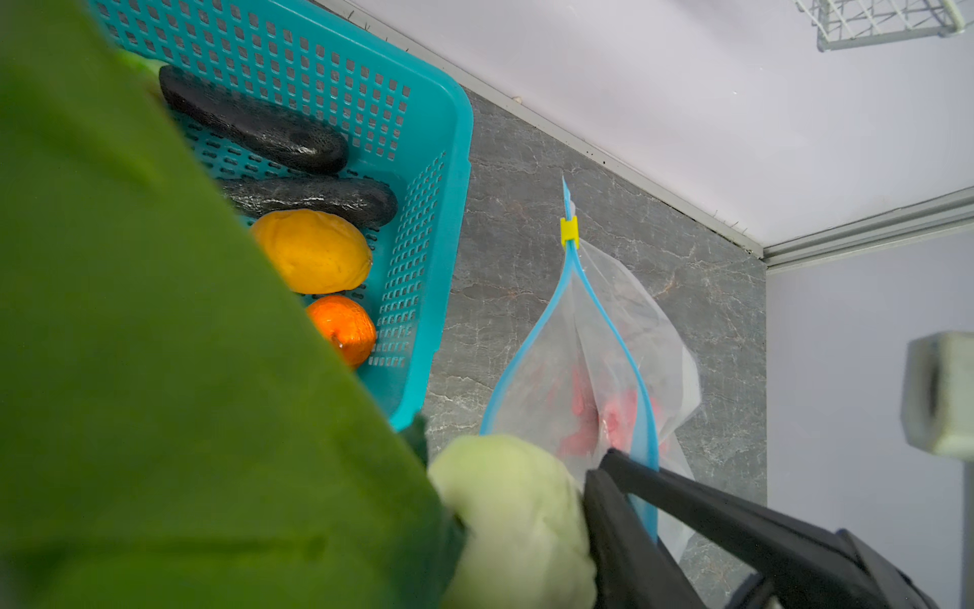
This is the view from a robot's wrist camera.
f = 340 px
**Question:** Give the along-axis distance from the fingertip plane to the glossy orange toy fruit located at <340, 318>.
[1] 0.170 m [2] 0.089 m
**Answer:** [1]

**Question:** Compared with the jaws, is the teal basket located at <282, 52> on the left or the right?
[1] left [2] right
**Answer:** [1]

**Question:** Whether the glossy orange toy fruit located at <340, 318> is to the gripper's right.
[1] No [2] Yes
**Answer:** [1]

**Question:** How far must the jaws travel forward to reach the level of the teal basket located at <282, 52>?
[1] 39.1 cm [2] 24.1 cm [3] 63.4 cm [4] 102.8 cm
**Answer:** [2]

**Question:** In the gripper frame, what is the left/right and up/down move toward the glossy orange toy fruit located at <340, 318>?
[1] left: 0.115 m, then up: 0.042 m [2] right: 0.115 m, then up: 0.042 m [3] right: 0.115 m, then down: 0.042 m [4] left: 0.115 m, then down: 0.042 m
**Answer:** [4]

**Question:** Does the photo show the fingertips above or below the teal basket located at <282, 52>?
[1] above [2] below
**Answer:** [2]

